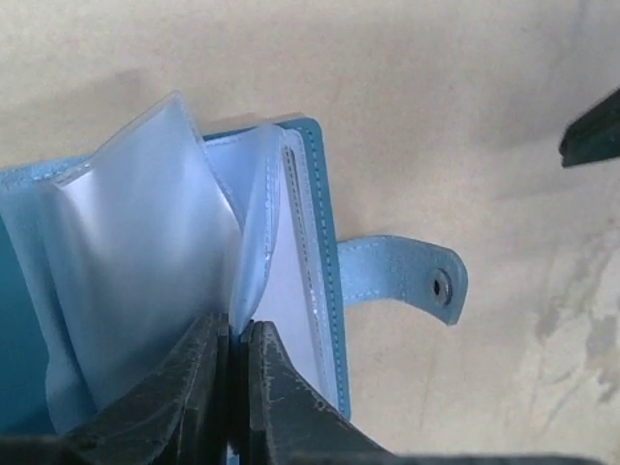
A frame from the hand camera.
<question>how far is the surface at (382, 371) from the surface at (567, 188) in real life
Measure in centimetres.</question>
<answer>11.5 cm</answer>
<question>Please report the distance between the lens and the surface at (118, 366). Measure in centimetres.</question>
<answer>13.6 cm</answer>
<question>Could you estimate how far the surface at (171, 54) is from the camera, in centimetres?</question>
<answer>14.6 cm</answer>
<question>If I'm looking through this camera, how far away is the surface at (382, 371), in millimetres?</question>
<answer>207 mm</answer>
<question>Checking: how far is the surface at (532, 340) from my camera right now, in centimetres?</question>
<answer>25.2 cm</answer>
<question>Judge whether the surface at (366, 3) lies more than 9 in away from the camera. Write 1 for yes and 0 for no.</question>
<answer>0</answer>
